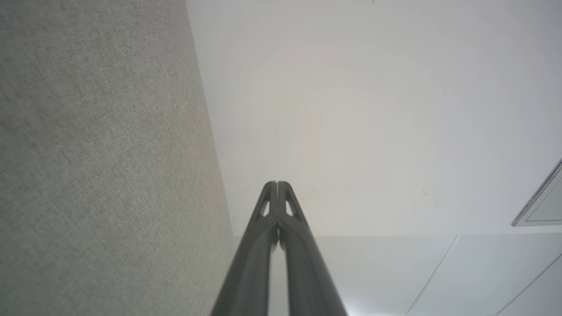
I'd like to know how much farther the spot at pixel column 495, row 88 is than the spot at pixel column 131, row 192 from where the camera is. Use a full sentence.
From the viewpoint, the spot at pixel column 495, row 88 is farther than the spot at pixel column 131, row 192 by approximately 8.9 in.
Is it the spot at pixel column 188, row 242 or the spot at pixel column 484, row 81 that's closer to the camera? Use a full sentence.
In the depth comparison of the spot at pixel column 188, row 242 and the spot at pixel column 484, row 81, the closer one is the spot at pixel column 188, row 242.
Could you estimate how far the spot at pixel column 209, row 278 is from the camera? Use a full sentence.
From where the picture was taken, the spot at pixel column 209, row 278 is about 14.3 in away.
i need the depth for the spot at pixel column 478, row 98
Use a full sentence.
The spot at pixel column 478, row 98 has a depth from the camera of 16.6 in.
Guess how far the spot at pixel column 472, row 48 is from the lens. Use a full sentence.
The distance between the camera and the spot at pixel column 472, row 48 comes out to 15.1 in.
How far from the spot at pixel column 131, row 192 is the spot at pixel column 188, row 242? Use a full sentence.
The 3D distance between the spot at pixel column 188, row 242 and the spot at pixel column 131, row 192 comes to 5.1 in.
